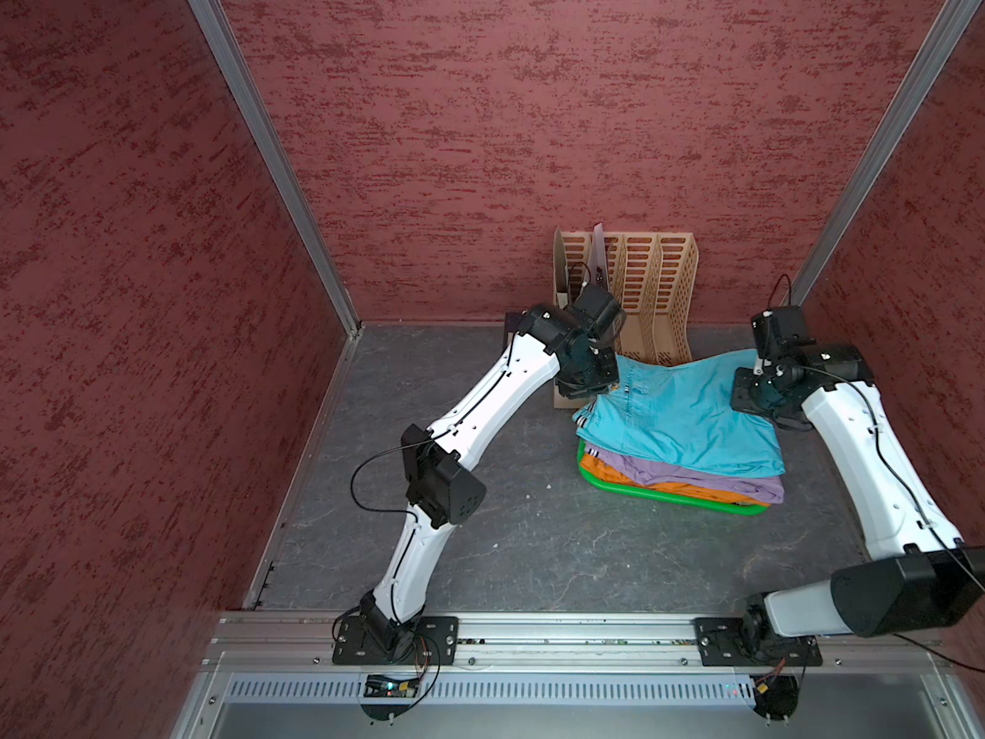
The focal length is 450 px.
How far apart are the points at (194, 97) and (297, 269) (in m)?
0.362
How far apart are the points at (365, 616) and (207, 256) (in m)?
0.627
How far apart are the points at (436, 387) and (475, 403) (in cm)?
59.1
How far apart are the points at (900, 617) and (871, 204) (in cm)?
84.4
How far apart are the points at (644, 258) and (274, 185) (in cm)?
82.8
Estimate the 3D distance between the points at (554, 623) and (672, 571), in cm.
23.6
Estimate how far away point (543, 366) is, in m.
0.563
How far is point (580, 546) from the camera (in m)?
0.864
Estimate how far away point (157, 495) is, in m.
0.644
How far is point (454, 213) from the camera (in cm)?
100.8
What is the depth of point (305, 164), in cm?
91.5
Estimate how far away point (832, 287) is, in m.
1.047
